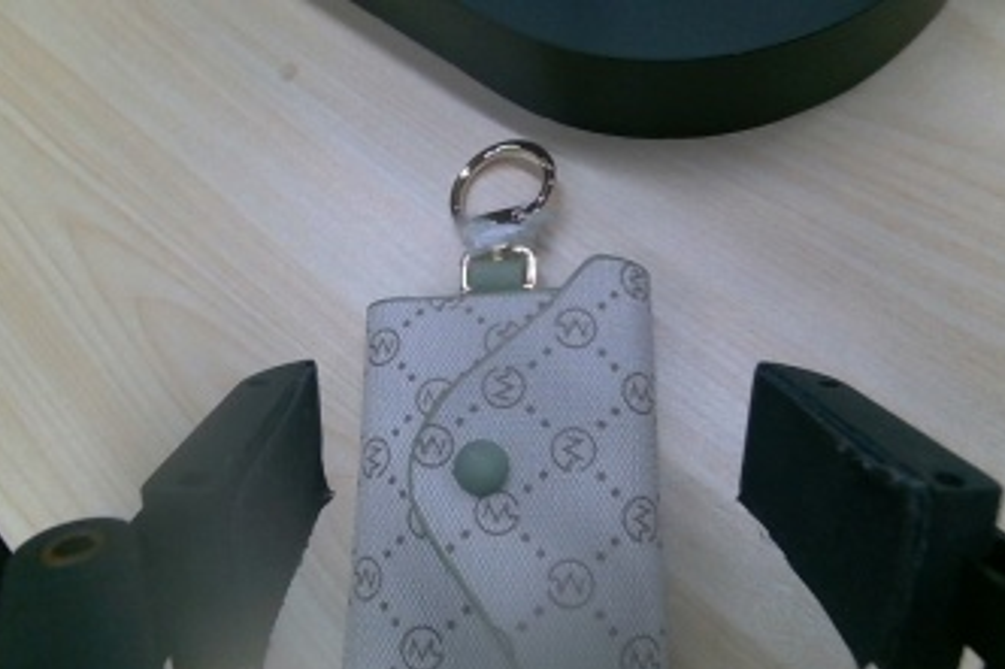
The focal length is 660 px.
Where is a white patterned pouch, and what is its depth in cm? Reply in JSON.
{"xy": [510, 625], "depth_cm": 11.7}
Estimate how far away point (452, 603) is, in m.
0.125
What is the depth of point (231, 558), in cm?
6.7
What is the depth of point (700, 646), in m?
0.136
